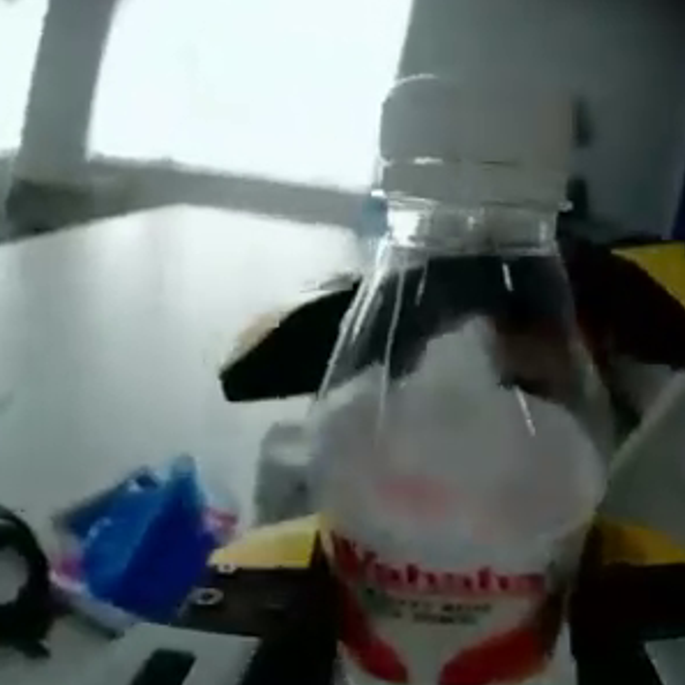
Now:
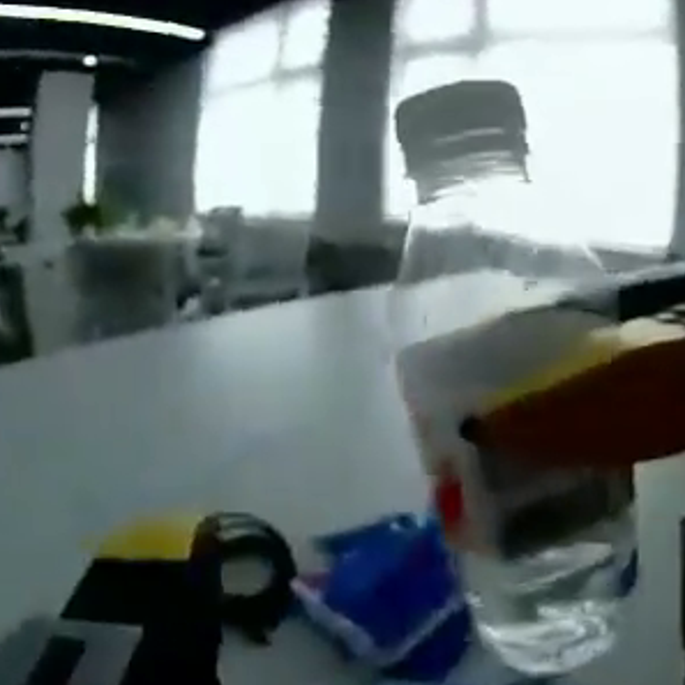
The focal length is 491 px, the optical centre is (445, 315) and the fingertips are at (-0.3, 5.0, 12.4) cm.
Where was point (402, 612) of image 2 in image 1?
[170, 588]
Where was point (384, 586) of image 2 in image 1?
[141, 562]
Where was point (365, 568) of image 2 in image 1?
[120, 544]
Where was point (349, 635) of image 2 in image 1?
[127, 627]
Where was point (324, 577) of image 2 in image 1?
[77, 562]
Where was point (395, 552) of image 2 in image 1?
[146, 520]
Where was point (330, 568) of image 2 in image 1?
[80, 549]
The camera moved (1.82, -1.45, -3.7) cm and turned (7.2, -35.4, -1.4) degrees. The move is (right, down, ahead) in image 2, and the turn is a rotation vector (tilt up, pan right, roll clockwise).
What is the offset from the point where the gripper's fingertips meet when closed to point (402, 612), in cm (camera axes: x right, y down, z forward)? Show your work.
Same point in image 1: (170, 588)
Lens distortion: too large to triangulate
Depth by eye ≈ 29.4 cm
Right of the camera ≈ -3.0 cm
Down from the camera ≈ 20.5 cm
From the fingertips = (right, down, depth) − fingertips = (-3.0, 20.5, 29.4) − (-0.3, 5.0, 12.4) = (-2.7, 15.5, 17.0) cm
Is that point where the fingertips would close? no
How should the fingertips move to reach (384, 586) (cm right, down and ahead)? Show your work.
Same point in image 1: (141, 562)
Lens distortion: too large to triangulate
Depth by eye ≈ 29.9 cm
Right of the camera ≈ -4.3 cm
Down from the camera ≈ 18.7 cm
From the fingertips = (right, down, depth) − fingertips = (-4.3, 18.7, 29.9) − (-0.3, 5.0, 12.4) = (-4.0, 13.7, 17.5) cm
Is that point where the fingertips would close? no
